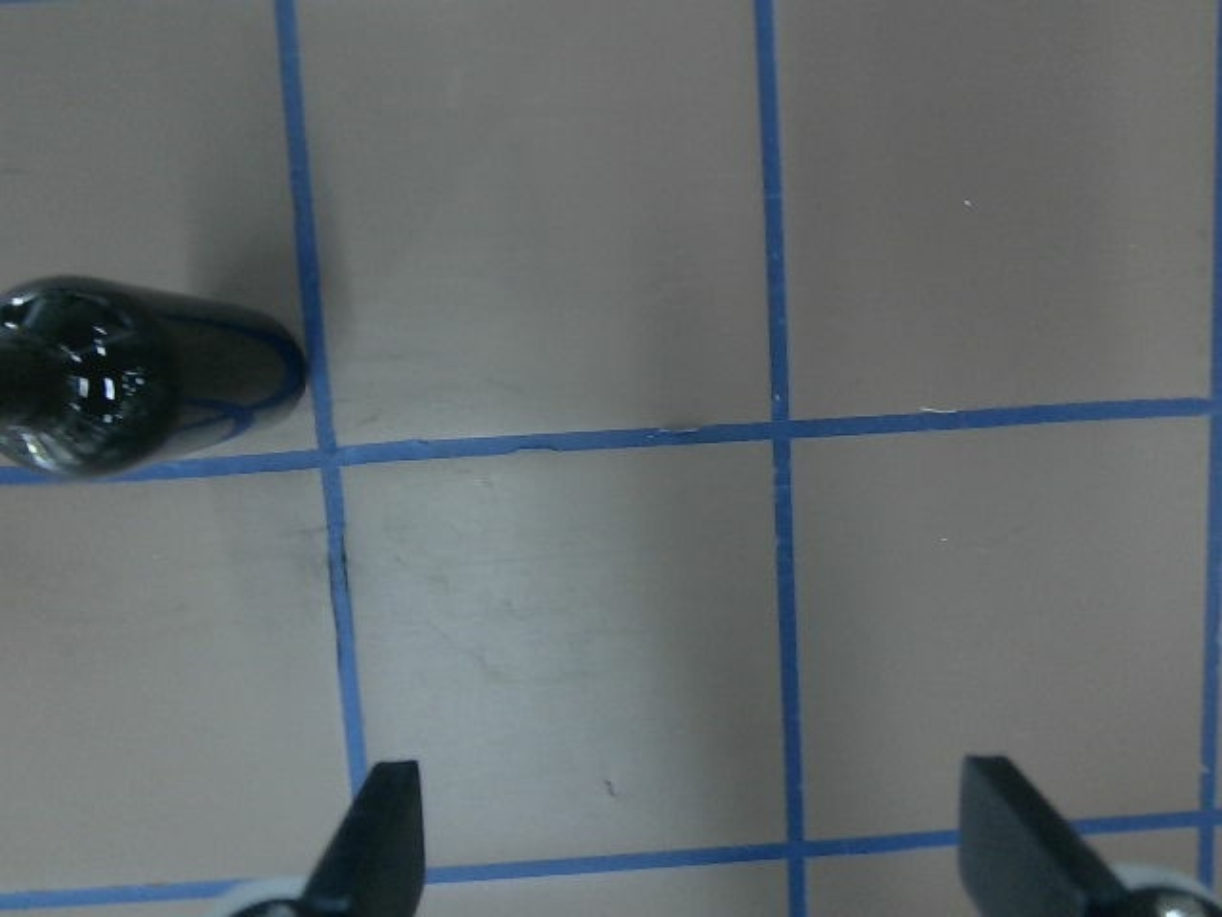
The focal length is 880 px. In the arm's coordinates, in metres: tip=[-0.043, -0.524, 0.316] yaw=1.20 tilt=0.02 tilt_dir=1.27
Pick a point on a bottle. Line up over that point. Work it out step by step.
Bottle: pixel (121, 377)
Spot straight below the gripper: (625, 507)
Error right in the image ≈ -0.177 m
Error up in the image ≈ 0.074 m
Image right, in the arm's axes = (cos(yaw), sin(yaw)) = (cos(1.20), sin(1.20)) = (0.362, 0.932)
Image up, in the arm's axes = (-sin(yaw), cos(yaw)) = (-0.932, 0.362)
Move = error right · image right + error up · image up = -0.177 · (0.362, 0.932) + 0.074 · (-0.932, 0.362) = (-0.133, -0.138) m
Target = tip + move = (-0.043, -0.524) + (-0.133, -0.138) = (-0.176, -0.662) m
Distance to move = √((-0.133)² + (-0.138)²) = 0.192 m
Lined up before the move (within 0.02 m)? 0.192 ≥ 0.02, so no
